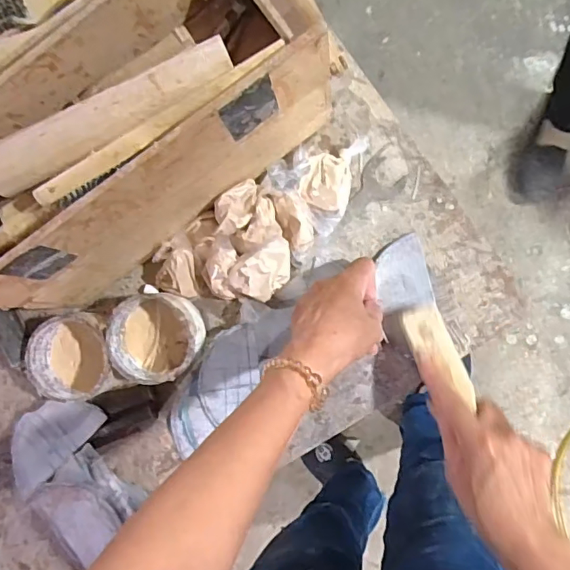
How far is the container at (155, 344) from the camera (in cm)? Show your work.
Endpoints: (105, 338), (205, 338)
Actual size ≈ 9.6 cm
Apparent size = 205 − 105 = 100 px
Focal length ≈ 510 px
Depth = focal length × actual size / apparent size = 510 × 9.6 / 100 = 49.0 cm
